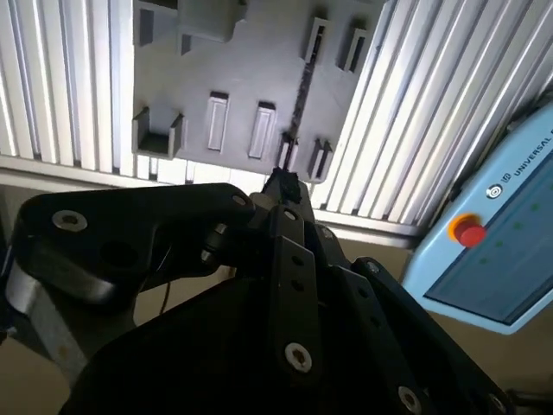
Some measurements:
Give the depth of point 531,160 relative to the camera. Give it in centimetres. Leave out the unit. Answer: 34.6
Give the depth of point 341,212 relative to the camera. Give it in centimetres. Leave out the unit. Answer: 41.2
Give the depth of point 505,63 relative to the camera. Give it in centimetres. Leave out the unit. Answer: 33.0
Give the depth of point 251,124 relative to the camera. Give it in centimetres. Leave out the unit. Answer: 34.3
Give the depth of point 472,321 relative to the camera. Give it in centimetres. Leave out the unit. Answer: 46.9
